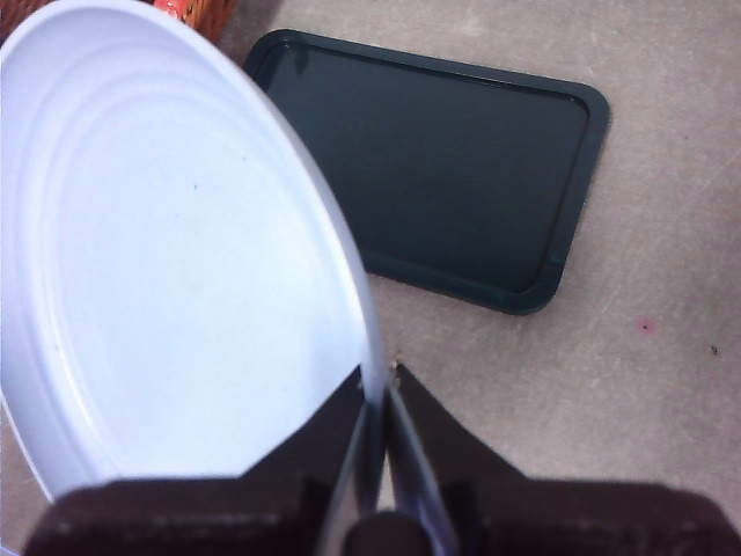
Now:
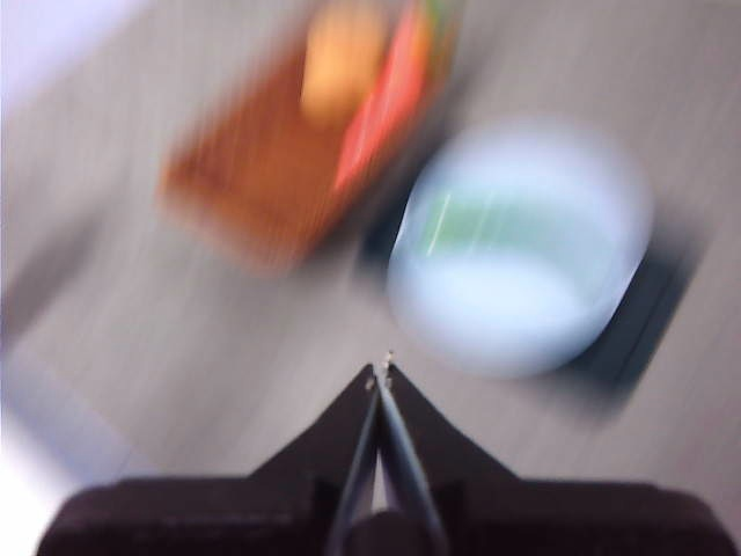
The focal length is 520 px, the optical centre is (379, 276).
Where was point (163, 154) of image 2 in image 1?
out of view
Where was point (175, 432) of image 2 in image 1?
[15, 483]
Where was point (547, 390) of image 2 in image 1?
[452, 323]
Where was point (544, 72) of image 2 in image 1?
out of view
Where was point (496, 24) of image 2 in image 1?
out of view
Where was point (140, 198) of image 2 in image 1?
out of view
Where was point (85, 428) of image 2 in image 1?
out of view
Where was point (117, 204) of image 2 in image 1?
out of view
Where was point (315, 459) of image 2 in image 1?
on the gripper
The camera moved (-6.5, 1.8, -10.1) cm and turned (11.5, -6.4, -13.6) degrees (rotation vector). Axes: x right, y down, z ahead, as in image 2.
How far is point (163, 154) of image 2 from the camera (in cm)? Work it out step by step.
Same point in image 1: out of view, so can't triangulate
Depth ≈ 64.0 cm
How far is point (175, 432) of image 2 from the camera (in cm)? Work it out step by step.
Same point in image 1: (15, 483)
Lens distortion: small
Corrected for the turn = (15, 483) rotated by (-11.5, 6.4, 13.6) degrees = (19, 503)
Disparity in x = 19 − 175 = -156 px
Pixels from centre = 19 − 379 = -360 px
Depth = (focal length × move right − pixels from centre × move ahead) / disparity = (520 × (-6.5) − (-360) × (-10.1)) / (-156) = (-3380 − 3636) / (-156) = -7016 / (-156) = 45.0 cm
